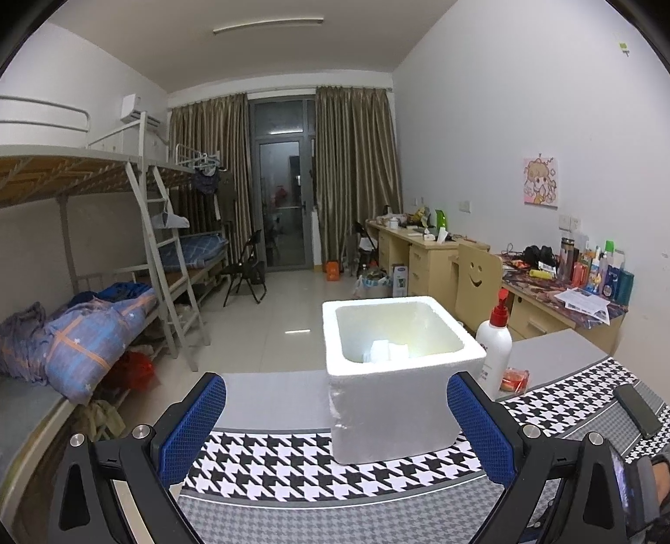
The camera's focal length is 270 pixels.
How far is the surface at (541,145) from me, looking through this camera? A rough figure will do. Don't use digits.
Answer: One hundred twelve centimetres.
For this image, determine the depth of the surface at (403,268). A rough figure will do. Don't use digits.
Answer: Two hundred fifty-nine centimetres.
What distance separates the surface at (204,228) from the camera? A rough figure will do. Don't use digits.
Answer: Three hundred forty-five centimetres.
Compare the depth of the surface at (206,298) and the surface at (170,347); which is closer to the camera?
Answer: The surface at (170,347).
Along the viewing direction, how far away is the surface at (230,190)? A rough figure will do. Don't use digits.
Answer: Three hundred twenty-one centimetres.
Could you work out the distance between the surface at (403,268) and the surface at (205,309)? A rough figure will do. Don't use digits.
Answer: Two hundred twelve centimetres.
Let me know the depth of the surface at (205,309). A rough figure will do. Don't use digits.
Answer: Two hundred sixty-five centimetres.
